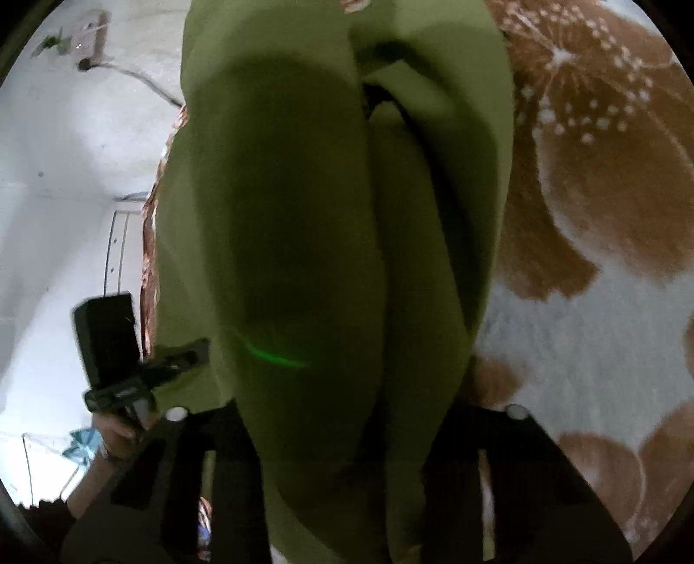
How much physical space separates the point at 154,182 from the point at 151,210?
0.163 m

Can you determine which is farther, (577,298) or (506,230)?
(506,230)

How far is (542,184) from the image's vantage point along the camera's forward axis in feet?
0.253

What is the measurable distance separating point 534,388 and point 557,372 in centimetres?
1.1

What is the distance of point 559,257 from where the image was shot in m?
0.074

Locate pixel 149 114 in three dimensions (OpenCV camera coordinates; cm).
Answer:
(-61.0, -51.8, 52.6)

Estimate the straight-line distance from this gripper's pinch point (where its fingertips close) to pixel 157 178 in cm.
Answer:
109.4

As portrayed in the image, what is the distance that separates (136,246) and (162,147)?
1.788 feet

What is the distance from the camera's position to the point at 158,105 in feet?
1.667

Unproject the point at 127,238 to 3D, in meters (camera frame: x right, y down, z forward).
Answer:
(-1.068, -0.212, 0.958)

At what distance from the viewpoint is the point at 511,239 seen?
0.087 metres

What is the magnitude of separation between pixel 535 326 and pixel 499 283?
2.2cm

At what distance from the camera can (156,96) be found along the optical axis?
1.547ft

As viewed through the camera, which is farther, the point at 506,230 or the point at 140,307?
the point at 140,307

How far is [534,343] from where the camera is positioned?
78 mm

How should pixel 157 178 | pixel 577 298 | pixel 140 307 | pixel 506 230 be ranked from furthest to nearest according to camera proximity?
1. pixel 140 307
2. pixel 157 178
3. pixel 506 230
4. pixel 577 298

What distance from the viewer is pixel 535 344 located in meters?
0.078

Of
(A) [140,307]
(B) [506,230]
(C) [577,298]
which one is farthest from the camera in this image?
(A) [140,307]

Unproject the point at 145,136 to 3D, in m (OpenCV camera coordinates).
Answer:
(-0.695, -0.500, 0.616)

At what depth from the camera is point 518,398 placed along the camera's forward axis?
7.9 centimetres

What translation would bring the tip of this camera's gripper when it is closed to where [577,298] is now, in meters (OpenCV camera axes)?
(0.080, -0.031, -0.061)

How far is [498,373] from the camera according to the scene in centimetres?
8.7

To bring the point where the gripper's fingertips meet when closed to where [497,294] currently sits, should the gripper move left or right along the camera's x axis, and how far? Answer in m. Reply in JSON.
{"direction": "right", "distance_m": 0.055}

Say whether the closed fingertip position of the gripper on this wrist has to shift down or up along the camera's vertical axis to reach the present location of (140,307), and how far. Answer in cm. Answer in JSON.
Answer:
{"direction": "down", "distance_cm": 7.7}

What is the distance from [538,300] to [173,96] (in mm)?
881

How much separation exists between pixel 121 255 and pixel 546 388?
57.24 inches
